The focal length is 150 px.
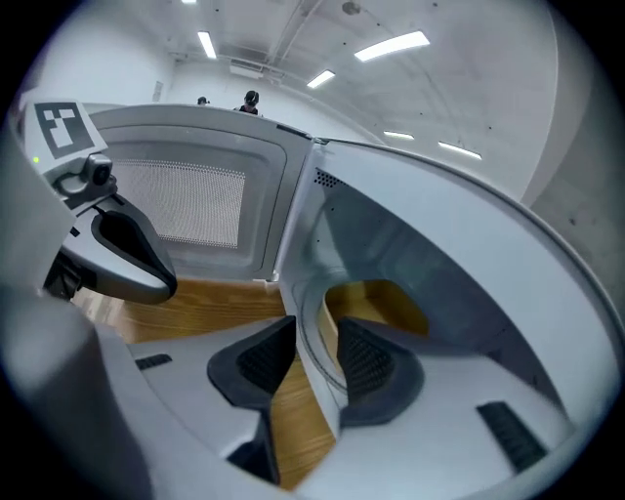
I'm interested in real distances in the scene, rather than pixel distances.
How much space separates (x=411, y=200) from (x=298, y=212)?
0.465 feet

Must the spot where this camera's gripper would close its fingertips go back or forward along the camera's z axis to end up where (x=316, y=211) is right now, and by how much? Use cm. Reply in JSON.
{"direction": "forward", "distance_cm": 8.7}

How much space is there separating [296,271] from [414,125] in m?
6.18

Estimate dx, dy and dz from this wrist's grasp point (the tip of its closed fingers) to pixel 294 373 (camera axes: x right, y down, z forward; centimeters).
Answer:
(-2.4, 12.2, 5.7)

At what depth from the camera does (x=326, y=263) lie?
28.5 centimetres

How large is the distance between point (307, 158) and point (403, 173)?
0.12 m

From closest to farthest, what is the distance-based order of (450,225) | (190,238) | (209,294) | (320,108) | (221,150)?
1. (450,225)
2. (221,150)
3. (190,238)
4. (209,294)
5. (320,108)

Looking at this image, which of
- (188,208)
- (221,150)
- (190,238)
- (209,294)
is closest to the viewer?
(221,150)

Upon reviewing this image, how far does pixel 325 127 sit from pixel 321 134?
0.959 ft

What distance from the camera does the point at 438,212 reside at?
0.05 metres

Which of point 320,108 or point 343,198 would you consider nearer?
point 343,198

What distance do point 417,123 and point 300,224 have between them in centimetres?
607.7

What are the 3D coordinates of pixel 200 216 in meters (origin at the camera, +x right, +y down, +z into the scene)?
(-0.151, -0.038, 0.161)

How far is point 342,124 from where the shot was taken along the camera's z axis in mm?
4535

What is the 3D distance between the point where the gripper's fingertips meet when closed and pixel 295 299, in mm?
107

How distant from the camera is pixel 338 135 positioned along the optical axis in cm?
476.4

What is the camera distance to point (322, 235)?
254 mm

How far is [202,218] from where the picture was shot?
0.16 metres

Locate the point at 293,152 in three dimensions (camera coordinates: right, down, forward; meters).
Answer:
(-0.025, -0.100, 0.142)

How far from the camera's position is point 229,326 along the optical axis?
0.598 ft

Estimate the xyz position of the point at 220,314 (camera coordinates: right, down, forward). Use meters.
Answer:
(-0.147, 0.106, 0.189)

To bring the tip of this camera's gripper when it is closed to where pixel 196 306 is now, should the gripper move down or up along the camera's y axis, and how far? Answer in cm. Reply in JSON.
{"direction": "down", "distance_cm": 4.0}

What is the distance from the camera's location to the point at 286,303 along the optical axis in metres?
0.22

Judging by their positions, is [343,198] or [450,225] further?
[343,198]

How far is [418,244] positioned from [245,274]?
35.1 cm

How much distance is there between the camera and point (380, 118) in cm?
427.6

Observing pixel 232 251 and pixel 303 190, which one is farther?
pixel 232 251
